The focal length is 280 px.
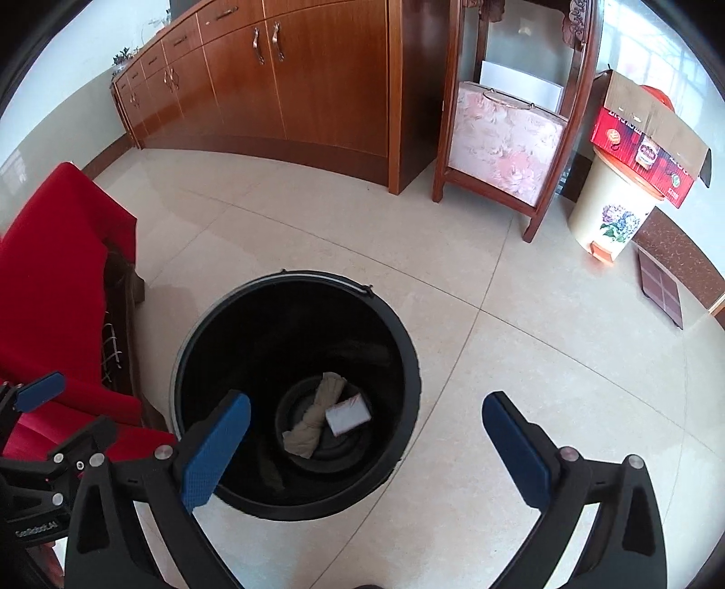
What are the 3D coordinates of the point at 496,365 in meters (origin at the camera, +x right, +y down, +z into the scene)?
(0.249, 0.101, 0.481)

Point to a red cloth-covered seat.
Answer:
(50, 281)

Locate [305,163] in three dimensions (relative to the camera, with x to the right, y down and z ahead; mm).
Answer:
(-206, -511, 847)

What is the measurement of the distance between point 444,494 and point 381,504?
0.340 feet

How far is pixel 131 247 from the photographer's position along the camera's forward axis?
0.55 meters

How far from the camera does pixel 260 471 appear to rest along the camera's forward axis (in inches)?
11.01

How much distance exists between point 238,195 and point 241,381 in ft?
2.32

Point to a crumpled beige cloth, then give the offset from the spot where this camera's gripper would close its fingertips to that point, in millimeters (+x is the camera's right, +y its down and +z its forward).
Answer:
(317, 417), offset (-77, 131, 287)

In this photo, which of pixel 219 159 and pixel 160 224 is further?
pixel 219 159

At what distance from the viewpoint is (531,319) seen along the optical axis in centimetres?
52.8

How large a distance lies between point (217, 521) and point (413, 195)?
2.998ft

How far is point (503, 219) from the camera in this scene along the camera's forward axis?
69.0 centimetres

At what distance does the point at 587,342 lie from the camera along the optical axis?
489mm

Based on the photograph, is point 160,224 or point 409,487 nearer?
point 409,487

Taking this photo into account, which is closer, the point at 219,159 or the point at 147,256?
the point at 147,256

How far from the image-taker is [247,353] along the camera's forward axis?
0.34 metres

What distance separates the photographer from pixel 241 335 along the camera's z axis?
31.5 centimetres

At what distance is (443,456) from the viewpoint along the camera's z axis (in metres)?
0.40

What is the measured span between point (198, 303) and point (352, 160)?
1.912 ft
